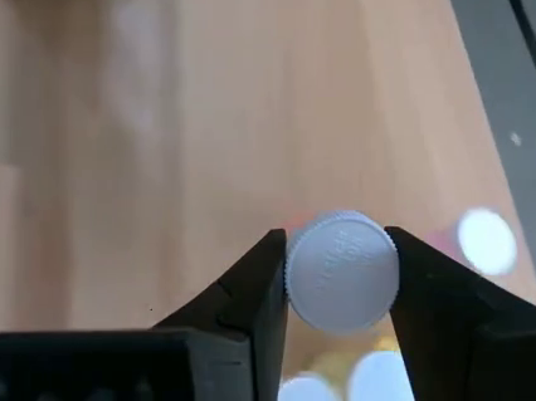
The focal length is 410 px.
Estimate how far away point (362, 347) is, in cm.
19.4
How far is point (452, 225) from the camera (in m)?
0.17
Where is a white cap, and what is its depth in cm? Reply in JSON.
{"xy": [341, 268], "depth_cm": 8.8}
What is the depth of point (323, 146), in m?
0.23
